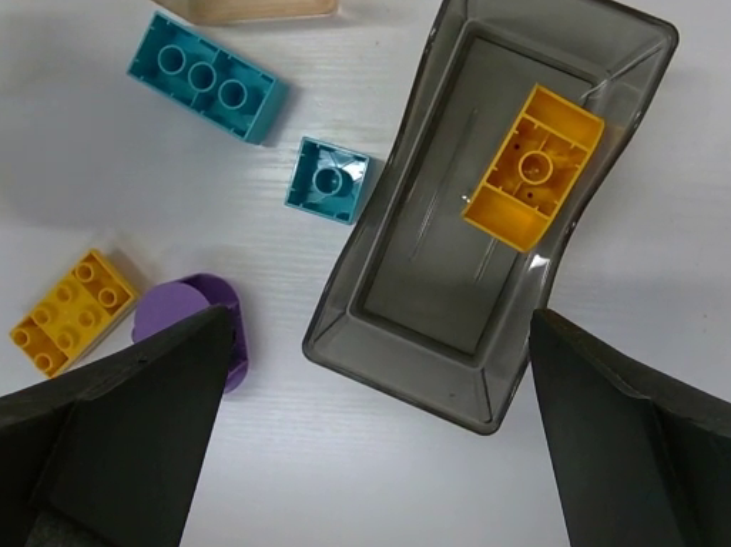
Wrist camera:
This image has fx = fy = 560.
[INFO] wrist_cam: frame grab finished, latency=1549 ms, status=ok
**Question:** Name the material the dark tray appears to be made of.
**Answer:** Smoky see-through plastic

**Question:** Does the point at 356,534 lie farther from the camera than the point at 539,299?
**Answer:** yes

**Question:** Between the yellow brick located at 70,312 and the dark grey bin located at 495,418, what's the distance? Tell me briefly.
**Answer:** My estimate is 205 mm.

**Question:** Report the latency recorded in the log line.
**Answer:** The recorded latency is 1549 ms.

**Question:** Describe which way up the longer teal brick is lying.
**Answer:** It is upside down, with its hollow underside facing the camera.

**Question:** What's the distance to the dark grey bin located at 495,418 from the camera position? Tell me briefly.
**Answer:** Approximately 206 mm.

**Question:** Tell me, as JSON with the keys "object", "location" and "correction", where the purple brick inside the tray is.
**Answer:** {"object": "brick", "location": "inside the tray, towards its upper right", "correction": "the brick in the tray is yellow-orange, not purple"}

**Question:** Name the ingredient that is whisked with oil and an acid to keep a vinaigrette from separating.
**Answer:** Mustard

